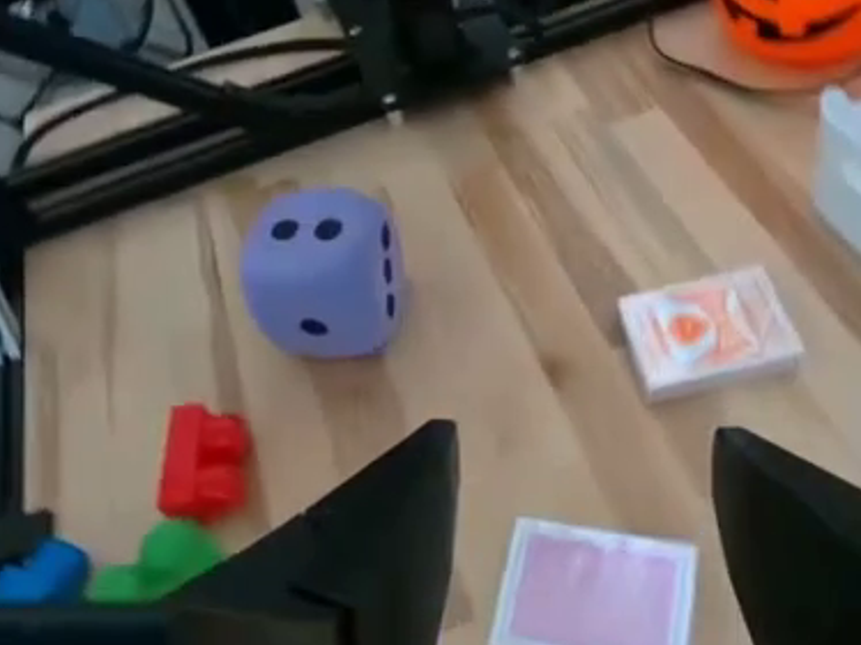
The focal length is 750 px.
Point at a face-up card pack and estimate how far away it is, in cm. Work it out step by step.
Location: (710, 332)
Opposite edges: (632, 350), (786, 312)
Size in the image = sqrt((786 - 632)^2 + (350 - 312)^2) = 159 px
Actual size ≈ 9.3 cm
Distance = focal length * actual size / size in the image = 750 * 9.3 / 159 = 43.9 cm
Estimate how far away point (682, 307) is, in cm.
44.7
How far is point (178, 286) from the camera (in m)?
0.536
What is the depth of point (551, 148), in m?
0.570
